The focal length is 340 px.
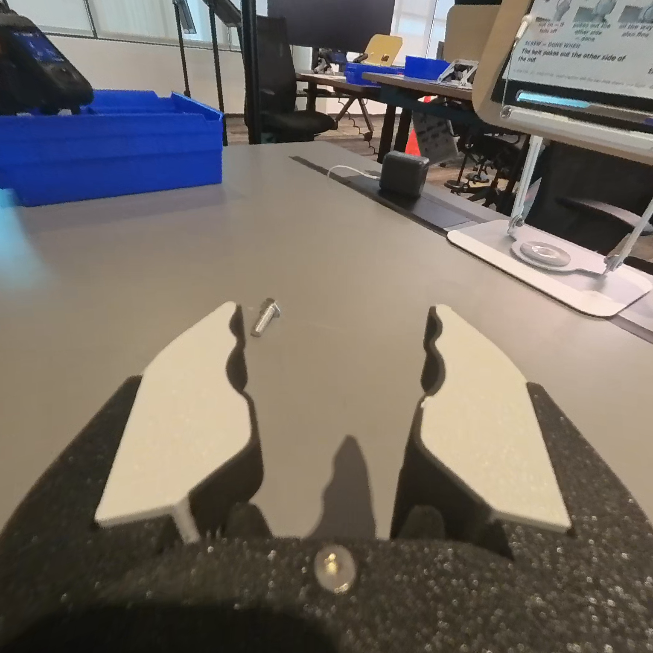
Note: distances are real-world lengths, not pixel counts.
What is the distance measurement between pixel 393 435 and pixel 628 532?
17.8cm

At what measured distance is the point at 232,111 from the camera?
4978 mm

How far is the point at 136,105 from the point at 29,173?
27.2 centimetres

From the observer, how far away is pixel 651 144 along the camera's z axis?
0.298m

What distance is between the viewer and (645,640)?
0.044 metres

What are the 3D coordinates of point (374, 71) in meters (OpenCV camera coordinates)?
(0.335, -1.721, 2.331)

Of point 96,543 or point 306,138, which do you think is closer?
point 96,543

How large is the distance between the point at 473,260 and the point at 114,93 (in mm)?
641

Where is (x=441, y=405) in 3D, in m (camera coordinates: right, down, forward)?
(0.028, 0.019, 0.080)

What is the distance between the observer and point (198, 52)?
4.407 metres

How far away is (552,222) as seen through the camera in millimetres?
1031

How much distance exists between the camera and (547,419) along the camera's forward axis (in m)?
0.077

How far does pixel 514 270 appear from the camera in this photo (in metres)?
0.420

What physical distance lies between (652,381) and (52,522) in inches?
15.83

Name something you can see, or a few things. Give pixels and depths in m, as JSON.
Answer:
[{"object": "blue bin", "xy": [105, 146], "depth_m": 0.459}, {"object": "silver bolt", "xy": [266, 316], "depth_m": 0.309}, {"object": "grey table", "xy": [327, 239], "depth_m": 0.455}, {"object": "black cube", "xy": [404, 172], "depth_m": 0.595}, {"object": "white stand", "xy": [549, 265], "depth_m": 0.428}]

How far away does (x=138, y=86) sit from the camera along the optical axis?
4.238 metres

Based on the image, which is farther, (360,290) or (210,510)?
(360,290)

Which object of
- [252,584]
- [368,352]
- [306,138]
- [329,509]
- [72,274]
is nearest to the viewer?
[252,584]
